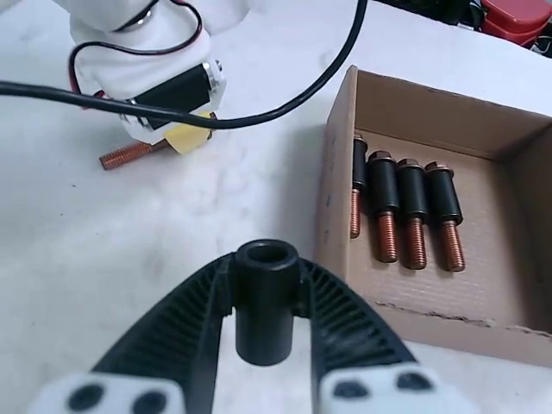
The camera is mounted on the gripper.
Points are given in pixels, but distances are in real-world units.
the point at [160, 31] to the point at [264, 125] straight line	4.8in
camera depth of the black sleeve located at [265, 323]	4.9in
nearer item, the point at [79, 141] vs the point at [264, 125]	the point at [79, 141]
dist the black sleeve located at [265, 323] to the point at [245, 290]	0.5in
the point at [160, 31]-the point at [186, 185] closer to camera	the point at [160, 31]
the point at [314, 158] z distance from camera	10.6in
